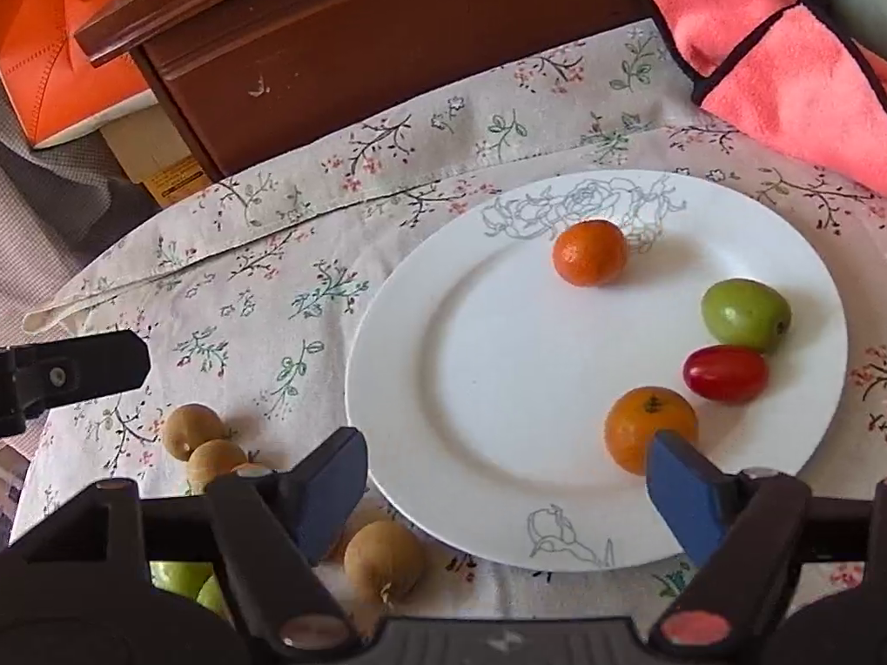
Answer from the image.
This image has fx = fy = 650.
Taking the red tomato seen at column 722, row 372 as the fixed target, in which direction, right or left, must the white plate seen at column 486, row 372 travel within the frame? right
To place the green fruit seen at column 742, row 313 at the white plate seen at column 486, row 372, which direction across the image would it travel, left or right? left
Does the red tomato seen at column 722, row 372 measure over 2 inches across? no
